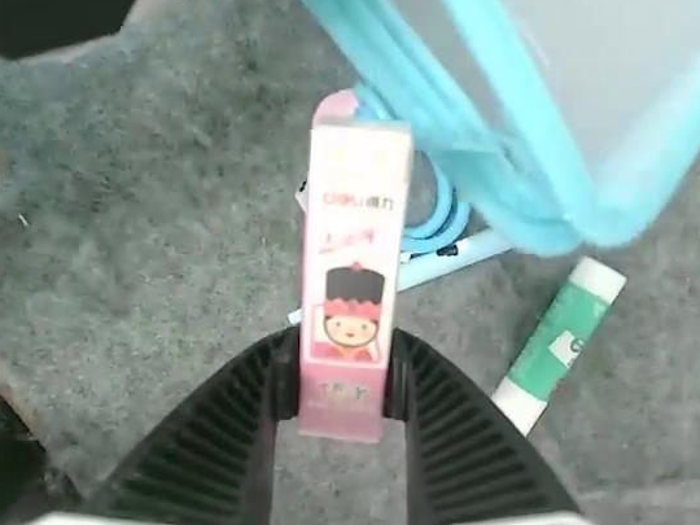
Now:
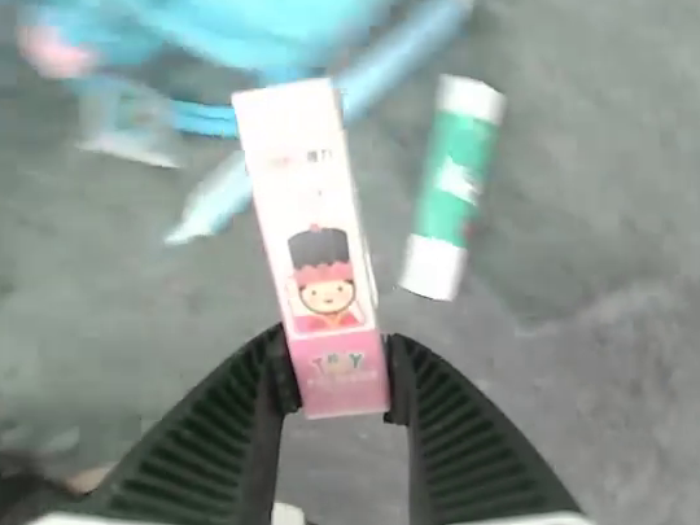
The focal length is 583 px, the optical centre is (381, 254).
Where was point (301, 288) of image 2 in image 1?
moved
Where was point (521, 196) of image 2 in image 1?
[611, 372]
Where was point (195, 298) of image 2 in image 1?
hidden
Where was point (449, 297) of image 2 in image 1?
hidden
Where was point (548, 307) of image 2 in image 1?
[602, 480]
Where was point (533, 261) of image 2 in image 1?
[602, 433]
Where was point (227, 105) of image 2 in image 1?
hidden
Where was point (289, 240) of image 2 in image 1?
moved
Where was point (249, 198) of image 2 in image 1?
hidden
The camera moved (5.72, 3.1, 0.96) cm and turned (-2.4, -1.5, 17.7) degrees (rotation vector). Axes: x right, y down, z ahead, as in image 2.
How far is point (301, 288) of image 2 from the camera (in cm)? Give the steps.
Same point in image 1: it moved, so can't triangulate
Depth by eye ≈ 11.4 cm
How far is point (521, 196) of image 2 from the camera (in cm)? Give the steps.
Same point in image 1: (611, 372)
Lens distortion: small
Corrected for the turn = (611, 372) rotated by (2.4, 1.5, -17.7) degrees = (649, 270)
Disparity in x = 649 − 521 = 128 px
Pixels from centre = 649 − 381 = 268 px
Depth = (focal length × move right − pixels from centre × move ahead) ÷ disparity = (583 × 5.72 − 268 × 0.96) ÷ 128 = (3334.76 − 257.28) ÷ 128 = 3077.48 ÷ 128 = 24.0 cm
